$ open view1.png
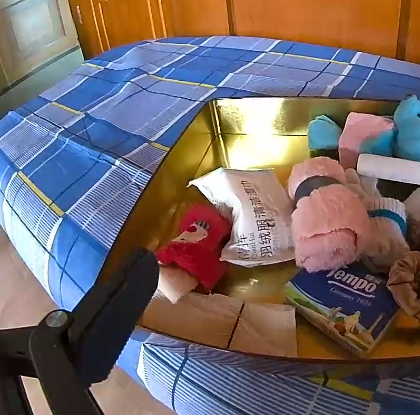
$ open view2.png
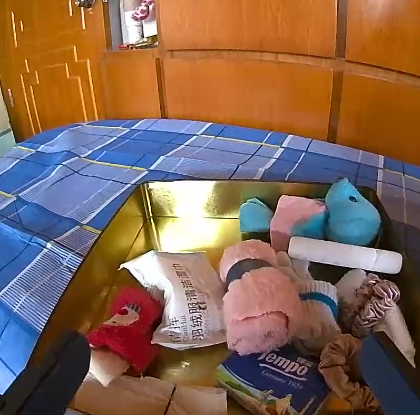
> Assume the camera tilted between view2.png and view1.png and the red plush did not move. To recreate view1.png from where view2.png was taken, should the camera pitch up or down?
down
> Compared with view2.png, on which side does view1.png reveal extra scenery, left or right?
left
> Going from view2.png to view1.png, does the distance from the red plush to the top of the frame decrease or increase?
decrease
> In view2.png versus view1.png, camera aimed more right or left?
right
